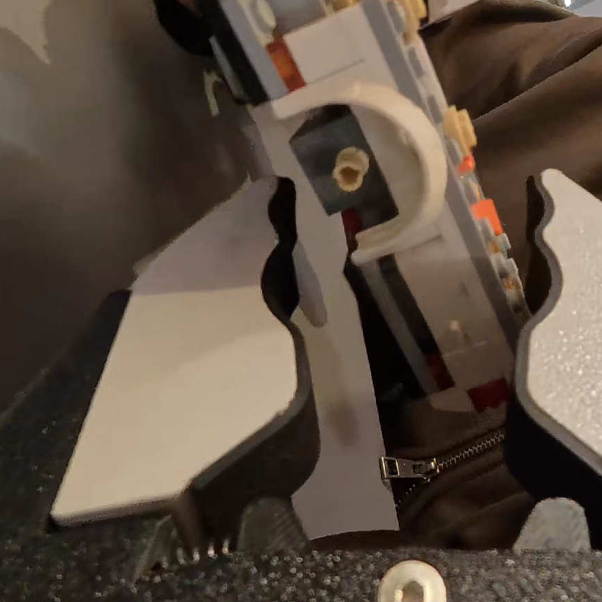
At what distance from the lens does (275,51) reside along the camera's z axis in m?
0.08

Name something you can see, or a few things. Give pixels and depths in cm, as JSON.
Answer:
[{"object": "brown jacket", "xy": [578, 115], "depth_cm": 30.1}, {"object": "brick-built model", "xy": [363, 72], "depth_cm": 8.0}, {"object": "white wheel arch", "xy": [399, 165], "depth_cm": 8.9}]

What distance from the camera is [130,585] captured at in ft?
0.21

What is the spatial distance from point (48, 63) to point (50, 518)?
148 mm

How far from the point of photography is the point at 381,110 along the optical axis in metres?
0.08

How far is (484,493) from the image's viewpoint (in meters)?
0.26

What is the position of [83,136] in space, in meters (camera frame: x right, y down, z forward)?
(-0.062, -0.052, 0.178)

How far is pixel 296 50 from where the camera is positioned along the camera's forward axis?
79mm

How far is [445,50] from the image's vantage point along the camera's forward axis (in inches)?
13.83

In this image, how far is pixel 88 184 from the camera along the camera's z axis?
0.17m

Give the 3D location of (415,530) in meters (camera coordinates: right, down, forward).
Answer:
(0.058, 0.104, 0.275)

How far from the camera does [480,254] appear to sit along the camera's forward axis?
0.09m
